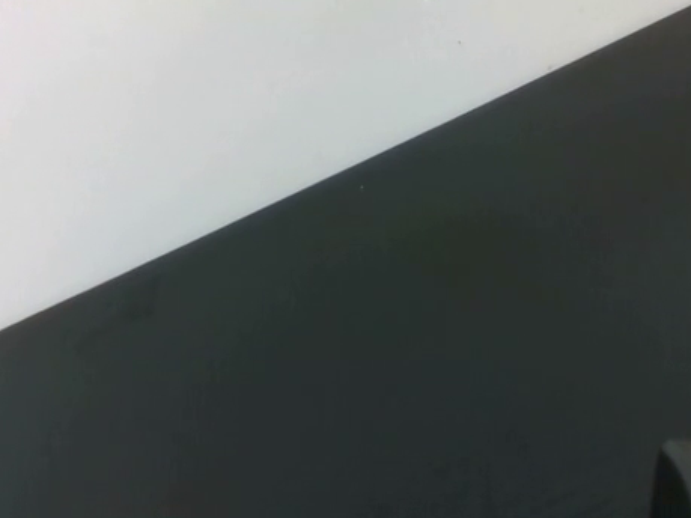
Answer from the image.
<question>distance from camera to the spot at <337, 389>? No need to be exact.</question>
<answer>46 cm.</answer>
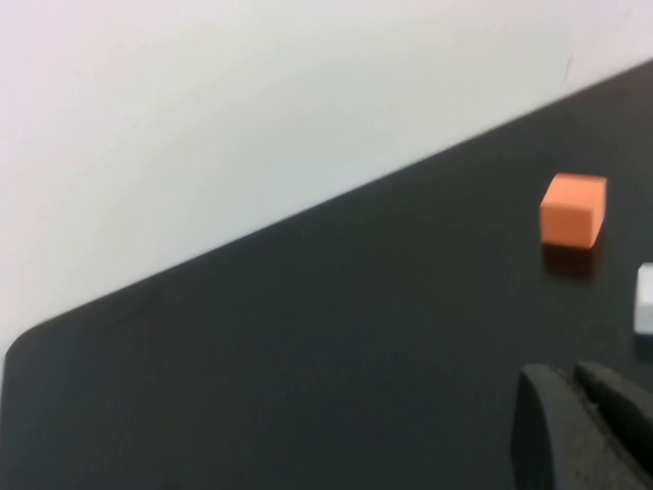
<question>distance from camera to the spot at <417, 342>? No need to be exact.</question>
<answer>44 cm.</answer>
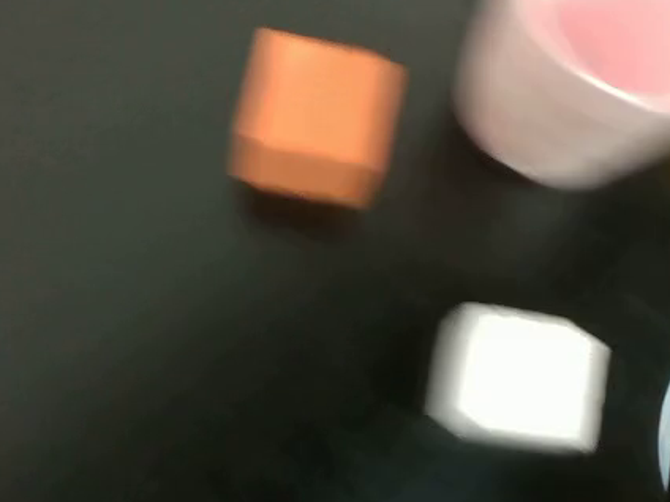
<question>distance from camera to the spot at <157, 120>? No need to be exact.</question>
<answer>33 cm.</answer>
